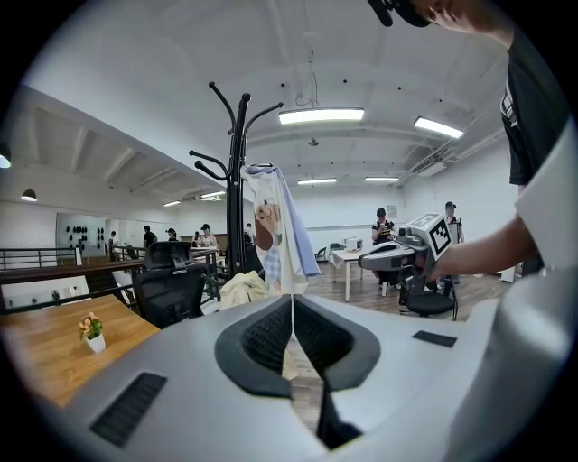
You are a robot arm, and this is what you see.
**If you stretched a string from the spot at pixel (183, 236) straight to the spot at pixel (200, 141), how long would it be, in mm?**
4956

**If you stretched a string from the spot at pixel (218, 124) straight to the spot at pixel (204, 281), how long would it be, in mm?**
2751

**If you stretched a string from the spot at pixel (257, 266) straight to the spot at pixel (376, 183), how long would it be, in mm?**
5581

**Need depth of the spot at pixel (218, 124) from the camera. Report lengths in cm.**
200.8

